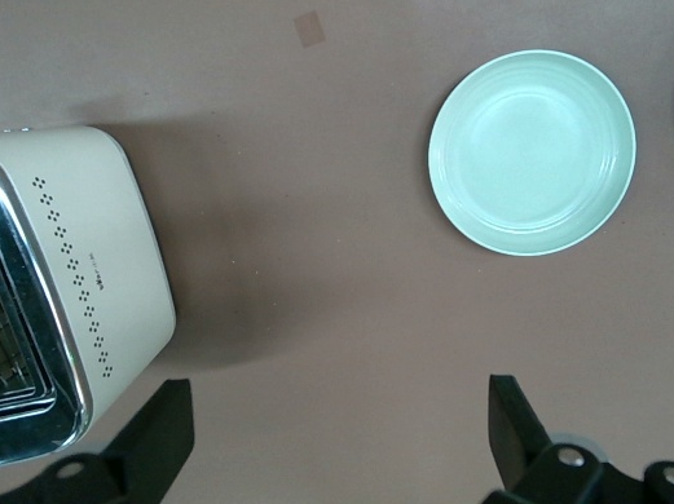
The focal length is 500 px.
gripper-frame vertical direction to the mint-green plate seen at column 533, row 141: Up.
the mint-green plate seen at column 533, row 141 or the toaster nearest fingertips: The toaster.
